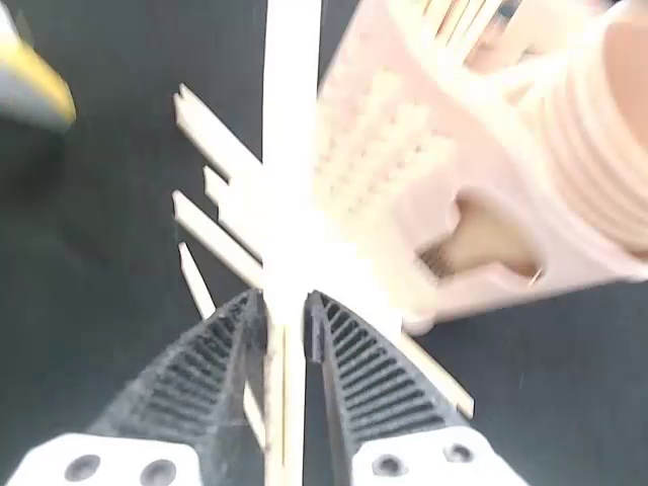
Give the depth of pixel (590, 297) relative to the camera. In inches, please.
13.6
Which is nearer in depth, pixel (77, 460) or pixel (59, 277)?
pixel (77, 460)
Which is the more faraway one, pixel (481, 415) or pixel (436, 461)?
pixel (481, 415)
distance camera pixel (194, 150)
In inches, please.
11.7
